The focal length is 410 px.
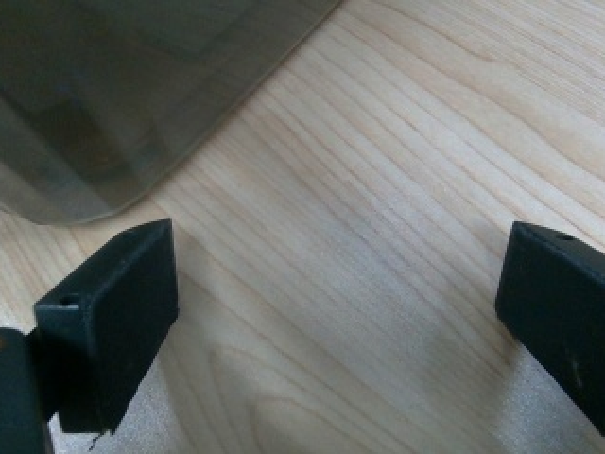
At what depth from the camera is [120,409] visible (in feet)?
0.22

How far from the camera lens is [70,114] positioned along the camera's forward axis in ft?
0.28

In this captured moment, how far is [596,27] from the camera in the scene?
0.15 m

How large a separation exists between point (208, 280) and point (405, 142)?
0.233 ft

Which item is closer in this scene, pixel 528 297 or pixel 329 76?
pixel 528 297

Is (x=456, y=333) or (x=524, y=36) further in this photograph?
(x=524, y=36)

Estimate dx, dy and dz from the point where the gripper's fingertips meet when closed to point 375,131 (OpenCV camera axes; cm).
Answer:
(1.5, -3.6, 1.5)

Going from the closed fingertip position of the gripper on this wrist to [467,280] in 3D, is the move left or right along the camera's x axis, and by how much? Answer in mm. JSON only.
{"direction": "right", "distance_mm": 35}

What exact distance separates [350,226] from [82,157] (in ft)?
0.23

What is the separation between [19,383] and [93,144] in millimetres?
58

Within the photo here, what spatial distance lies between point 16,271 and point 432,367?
108 millimetres

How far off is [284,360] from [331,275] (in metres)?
0.02

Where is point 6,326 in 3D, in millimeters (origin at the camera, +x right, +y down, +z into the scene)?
(-70, 24, 96)

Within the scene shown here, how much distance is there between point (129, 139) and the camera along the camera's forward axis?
0.10 m

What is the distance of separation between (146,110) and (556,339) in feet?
0.30

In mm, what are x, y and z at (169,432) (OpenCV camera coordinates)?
(-29, 45, 89)

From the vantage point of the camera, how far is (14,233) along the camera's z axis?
111mm

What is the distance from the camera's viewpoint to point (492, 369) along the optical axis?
0.10m

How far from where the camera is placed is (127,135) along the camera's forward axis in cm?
10.0

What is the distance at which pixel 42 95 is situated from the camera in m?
0.08

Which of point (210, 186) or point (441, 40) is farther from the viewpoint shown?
point (441, 40)

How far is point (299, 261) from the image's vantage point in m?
0.11

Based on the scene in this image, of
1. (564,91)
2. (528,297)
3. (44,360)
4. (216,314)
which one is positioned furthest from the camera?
(564,91)

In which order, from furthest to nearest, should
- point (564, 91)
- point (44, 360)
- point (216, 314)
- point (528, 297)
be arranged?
point (564, 91)
point (216, 314)
point (528, 297)
point (44, 360)

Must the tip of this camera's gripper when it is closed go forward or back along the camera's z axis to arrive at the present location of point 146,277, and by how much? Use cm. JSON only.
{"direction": "back", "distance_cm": 3.6}

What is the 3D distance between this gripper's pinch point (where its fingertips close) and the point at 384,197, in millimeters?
22

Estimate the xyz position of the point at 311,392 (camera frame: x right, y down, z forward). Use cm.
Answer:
(0.2, 3.7, 9.3)
